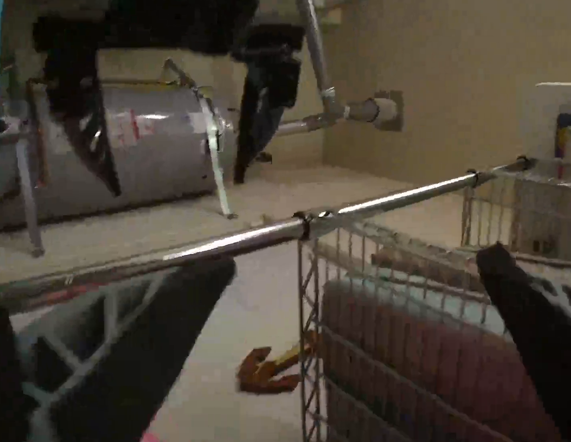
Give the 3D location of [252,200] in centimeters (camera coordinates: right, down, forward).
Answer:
(-19.6, -11.6, 231.3)

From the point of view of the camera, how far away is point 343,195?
94.25 inches

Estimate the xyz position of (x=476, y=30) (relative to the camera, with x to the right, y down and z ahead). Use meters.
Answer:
(1.082, -1.092, 1.968)

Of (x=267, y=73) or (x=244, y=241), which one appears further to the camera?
(x=244, y=241)

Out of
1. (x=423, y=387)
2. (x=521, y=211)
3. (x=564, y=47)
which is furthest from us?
(x=564, y=47)

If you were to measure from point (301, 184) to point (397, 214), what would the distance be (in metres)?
0.815

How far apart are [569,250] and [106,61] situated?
238.0 centimetres

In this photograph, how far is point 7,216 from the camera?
170.2 centimetres

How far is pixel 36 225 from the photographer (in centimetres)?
161.0

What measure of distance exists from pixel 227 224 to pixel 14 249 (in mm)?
909

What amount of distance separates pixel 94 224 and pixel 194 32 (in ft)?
6.421

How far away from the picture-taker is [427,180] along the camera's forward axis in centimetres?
249.7

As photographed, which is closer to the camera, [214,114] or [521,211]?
[521,211]

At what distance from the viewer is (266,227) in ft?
1.360

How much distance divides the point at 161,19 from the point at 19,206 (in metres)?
1.869

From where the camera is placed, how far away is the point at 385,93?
2623 mm

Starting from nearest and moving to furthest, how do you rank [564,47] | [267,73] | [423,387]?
[267,73], [423,387], [564,47]

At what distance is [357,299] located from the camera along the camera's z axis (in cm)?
43.7

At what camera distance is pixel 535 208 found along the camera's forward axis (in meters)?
0.789

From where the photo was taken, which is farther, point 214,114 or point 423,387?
point 214,114

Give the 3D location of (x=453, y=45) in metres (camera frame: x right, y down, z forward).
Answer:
(0.997, -1.054, 2.107)

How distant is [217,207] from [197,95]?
2.026 ft

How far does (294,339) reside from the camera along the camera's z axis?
3.546ft
